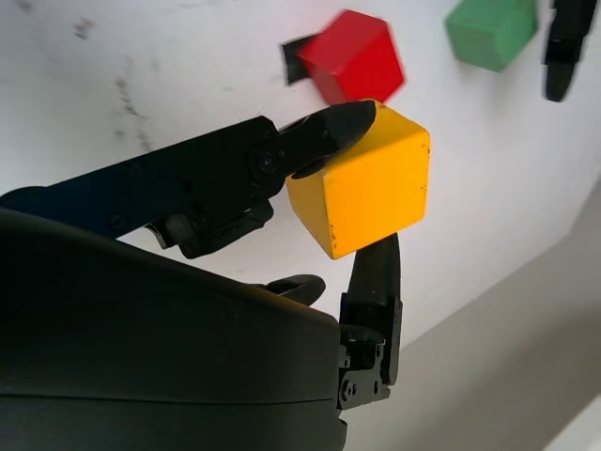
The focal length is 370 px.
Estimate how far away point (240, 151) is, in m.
0.087
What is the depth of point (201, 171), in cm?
8.2
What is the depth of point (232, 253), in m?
0.328
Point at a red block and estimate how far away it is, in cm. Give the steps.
Pixel: (356, 54)
Edges: (316, 85), (392, 39)
Size in pixels = sqrt((392 - 316)**2 + (85 - 39)**2) = 89 px
Real size ~ 5.8 cm
Distance from the camera = focal length * real size / size in pixels = 370 * 5.8 / 89 = 24.1 cm
